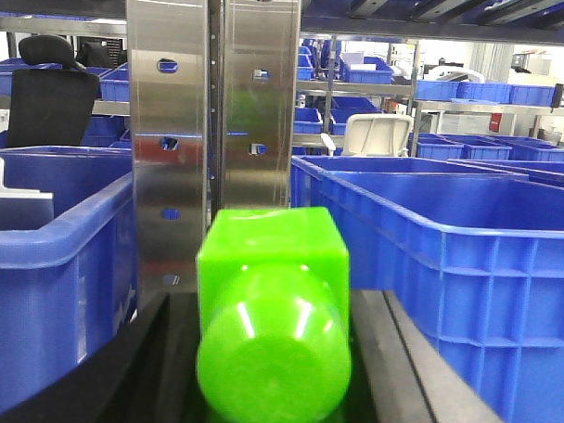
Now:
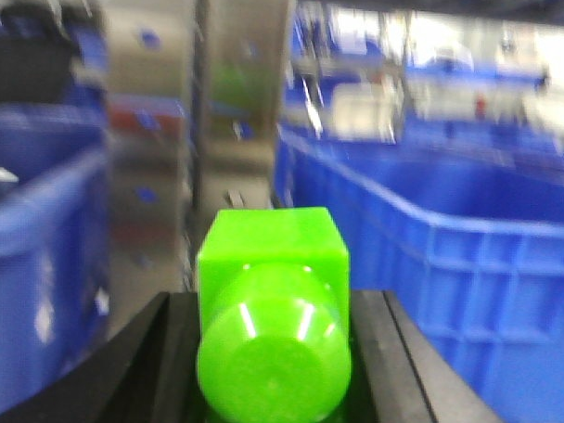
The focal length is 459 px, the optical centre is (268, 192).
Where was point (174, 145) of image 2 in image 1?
[194, 166]
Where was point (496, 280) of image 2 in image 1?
[511, 287]
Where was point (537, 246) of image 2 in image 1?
[549, 251]
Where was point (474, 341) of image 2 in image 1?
[493, 349]
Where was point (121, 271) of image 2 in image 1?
[148, 288]
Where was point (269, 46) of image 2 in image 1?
[279, 72]
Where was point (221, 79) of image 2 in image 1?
[236, 104]
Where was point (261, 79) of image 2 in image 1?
[273, 102]
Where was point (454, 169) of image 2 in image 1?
[469, 183]
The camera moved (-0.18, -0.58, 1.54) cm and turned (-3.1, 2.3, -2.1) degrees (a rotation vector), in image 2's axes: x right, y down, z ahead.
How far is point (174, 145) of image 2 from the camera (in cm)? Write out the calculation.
In image 1: (194, 166)
Lens distortion: small
With the camera's turn undone = (194, 166) rotated by (3.1, -2.3, 2.1) degrees = (176, 138)
Parallax in y = 138 - 145 = -7 px, too small to triangulate
Estimated depth ≈ 27.1 cm
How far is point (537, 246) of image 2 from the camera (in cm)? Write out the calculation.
In image 1: (549, 251)
Lens distortion: small
With the camera's turn undone = (549, 251) rotated by (3.1, -2.3, 2.1) degrees = (521, 234)
Parallax in x = 521 - 537 = -16 px
Pixels from centre = 521 - 268 = 253 px
Depth = (focal length × move right - pixels from centre × move ahead) / parallax = (459 × (-0.18) - 253 × 1.54) / (-16) = (-82.62 - 389.62) / (-16) = -472.24 / (-16) = 29.5 cm
